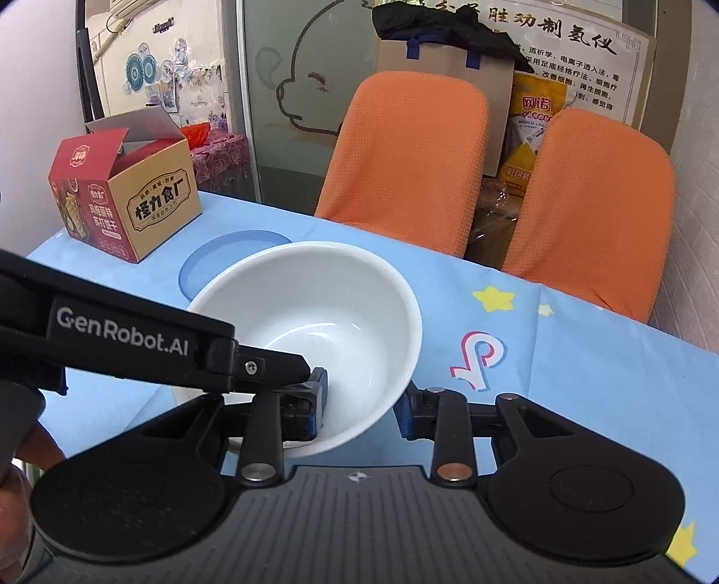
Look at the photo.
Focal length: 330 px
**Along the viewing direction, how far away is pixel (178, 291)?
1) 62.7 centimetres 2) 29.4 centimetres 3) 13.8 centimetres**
2) 29.4 centimetres

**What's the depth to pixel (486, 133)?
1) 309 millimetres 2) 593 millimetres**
2) 593 millimetres

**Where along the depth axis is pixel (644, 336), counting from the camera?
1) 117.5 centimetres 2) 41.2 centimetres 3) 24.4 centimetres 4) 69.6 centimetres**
3) 24.4 centimetres

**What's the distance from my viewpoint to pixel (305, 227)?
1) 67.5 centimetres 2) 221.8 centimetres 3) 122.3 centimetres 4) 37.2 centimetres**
4) 37.2 centimetres

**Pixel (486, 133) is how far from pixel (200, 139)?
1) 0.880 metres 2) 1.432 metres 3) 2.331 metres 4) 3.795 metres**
2) 1.432 metres

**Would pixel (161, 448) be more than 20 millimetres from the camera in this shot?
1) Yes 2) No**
1) Yes

